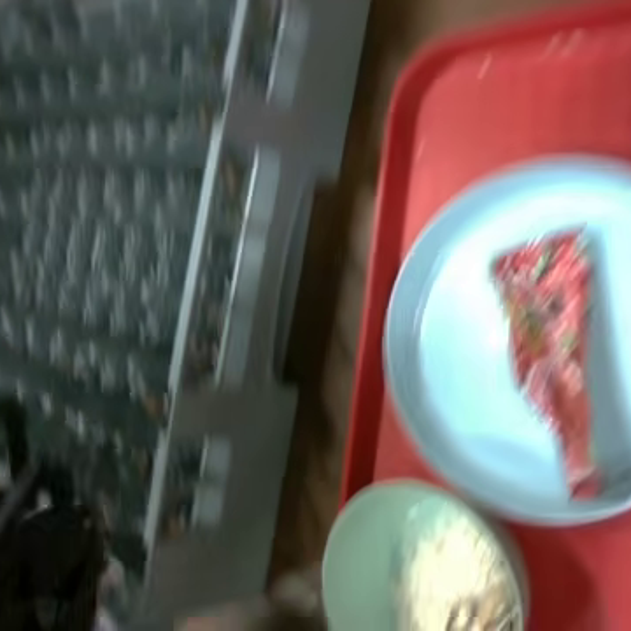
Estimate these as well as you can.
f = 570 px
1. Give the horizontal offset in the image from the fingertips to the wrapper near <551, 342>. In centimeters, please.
9.3 cm to the right to line up with the wrapper near <551, 342>.
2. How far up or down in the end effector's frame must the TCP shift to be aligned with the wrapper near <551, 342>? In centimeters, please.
The up/down offset of the wrapper near <551, 342> from the tool axis, in the end effector's frame, is 7.2 cm down.
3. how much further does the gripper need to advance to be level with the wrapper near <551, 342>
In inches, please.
8.0 in or so.
